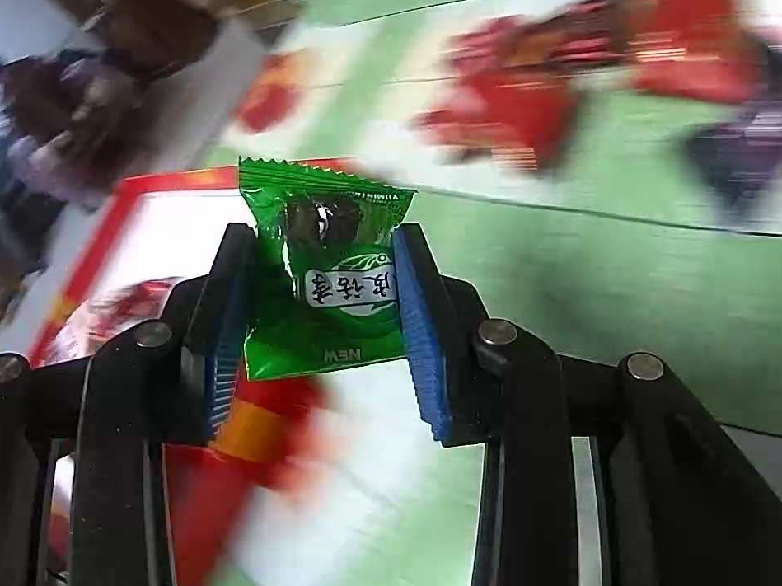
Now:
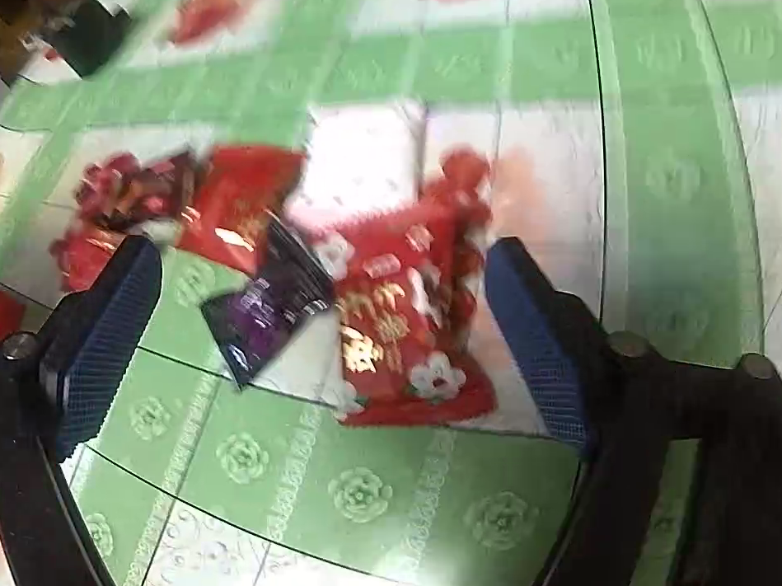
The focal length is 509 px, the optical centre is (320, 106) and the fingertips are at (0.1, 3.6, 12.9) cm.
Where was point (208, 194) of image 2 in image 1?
[661, 26]
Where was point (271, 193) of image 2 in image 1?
[733, 18]
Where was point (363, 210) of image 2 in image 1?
out of view
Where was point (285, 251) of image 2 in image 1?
[779, 67]
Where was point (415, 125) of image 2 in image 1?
out of view
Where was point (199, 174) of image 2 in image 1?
[641, 8]
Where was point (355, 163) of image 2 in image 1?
out of view
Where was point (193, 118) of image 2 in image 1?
out of view
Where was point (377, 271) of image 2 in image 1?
out of view
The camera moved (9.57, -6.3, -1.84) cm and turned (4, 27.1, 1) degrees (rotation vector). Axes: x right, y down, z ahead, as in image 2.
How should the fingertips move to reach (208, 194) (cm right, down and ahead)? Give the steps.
Match in image 1: (661, 26)
Lens distortion: too large to triangulate
Estimated depth ≈ 23.4 cm
Right of the camera ≈ -5.3 cm
Down from the camera ≈ 4.2 cm
Offset = (right, down, depth) - fingertips = (-5.3, 4.2, 23.4) - (0.1, 3.6, 12.9) = (-5.4, 0.6, 10.5) cm
Would closing now pinch that exact spot? no
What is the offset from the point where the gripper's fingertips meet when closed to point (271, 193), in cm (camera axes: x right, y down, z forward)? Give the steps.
Match in image 1: (733, 18)
Lens distortion: too large to triangulate
Estimated depth ≈ 22.4 cm
Right of the camera = (x - centre x) * depth / focal length = (271 - 320) * 22.4 / 509 = -2.2 cm
Down from the camera = (y - centre y) * depth / focal length = (193 - 106) * 22.4 / 509 = 3.8 cm
Offset = (right, down, depth) - fingertips = (-2.2, 3.8, 22.4) - (0.1, 3.6, 12.9) = (-2.3, 0.2, 9.5) cm
Would closing now pinch that exact spot? no
